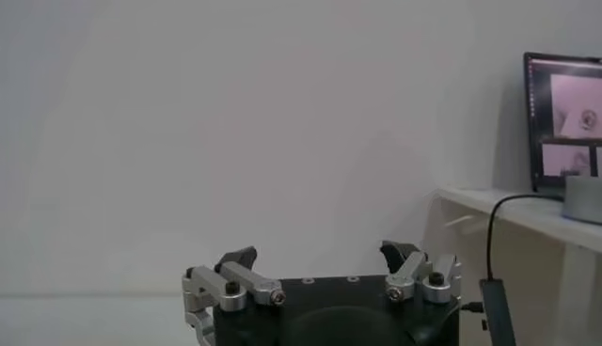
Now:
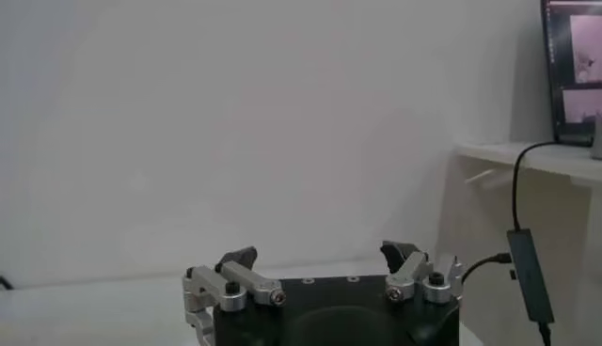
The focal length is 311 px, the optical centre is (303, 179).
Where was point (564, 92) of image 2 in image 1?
[543, 146]
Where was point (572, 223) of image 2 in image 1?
[546, 277]
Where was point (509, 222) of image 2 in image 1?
[483, 271]
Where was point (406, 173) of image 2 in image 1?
[387, 211]
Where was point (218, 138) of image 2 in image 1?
[201, 160]
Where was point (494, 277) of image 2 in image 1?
[468, 325]
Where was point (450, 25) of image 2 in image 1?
[438, 71]
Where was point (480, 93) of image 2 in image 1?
[464, 138]
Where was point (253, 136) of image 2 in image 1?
[236, 161]
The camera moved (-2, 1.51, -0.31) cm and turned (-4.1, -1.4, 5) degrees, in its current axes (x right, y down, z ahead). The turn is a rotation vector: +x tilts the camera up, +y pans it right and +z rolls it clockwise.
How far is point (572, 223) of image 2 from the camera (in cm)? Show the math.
Same point in image 1: (546, 277)
Lens distortion: small
Corrected for the turn = (546, 277) rotated by (4.1, 1.4, -5) degrees = (561, 233)
Shift in x = 561 - 572 = -11 px
Pixels from centre = 561 - 303 = 258 px
Depth = (focal length * move right - pixels from centre * move ahead) / shift = (311 * (-2) - 258 * (-0.31)) / (-11) = (-622 - (-79.98)) / (-11) = -542.02 / (-11) = 49.3 cm
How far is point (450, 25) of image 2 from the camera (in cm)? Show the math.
Same point in image 1: (438, 71)
Lens distortion: small
Corrected for the turn = (438, 71) rotated by (4.1, 1.4, -5) degrees = (440, 32)
Shift in x = 440 - 450 = -10 px
Pixels from centre = 440 - 303 = 137 px
Depth = (focal length * move right - pixels from centre * move ahead) / shift = (311 * (-2) - 137 * (-0.31)) / (-10) = (-622 - (-42.47)) / (-10) = -579.53 / (-10) = 58.0 cm
